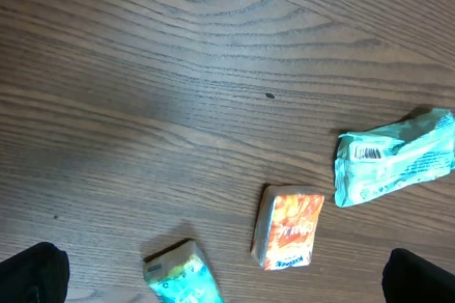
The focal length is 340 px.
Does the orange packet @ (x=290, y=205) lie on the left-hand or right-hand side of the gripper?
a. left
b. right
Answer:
b
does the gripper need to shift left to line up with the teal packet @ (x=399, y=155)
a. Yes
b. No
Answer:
b
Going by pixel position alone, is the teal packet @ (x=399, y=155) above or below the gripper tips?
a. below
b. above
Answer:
b
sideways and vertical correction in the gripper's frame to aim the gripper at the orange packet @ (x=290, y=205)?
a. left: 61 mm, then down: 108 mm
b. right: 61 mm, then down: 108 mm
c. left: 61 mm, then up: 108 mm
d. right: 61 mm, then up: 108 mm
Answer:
b
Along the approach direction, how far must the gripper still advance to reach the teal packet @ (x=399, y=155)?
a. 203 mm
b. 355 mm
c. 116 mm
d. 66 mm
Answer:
a
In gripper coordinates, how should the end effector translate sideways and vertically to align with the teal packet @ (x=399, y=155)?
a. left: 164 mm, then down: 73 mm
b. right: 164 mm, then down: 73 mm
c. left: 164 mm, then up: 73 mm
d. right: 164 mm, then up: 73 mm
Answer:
b
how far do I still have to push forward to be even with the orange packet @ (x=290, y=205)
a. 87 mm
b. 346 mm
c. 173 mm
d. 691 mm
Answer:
c
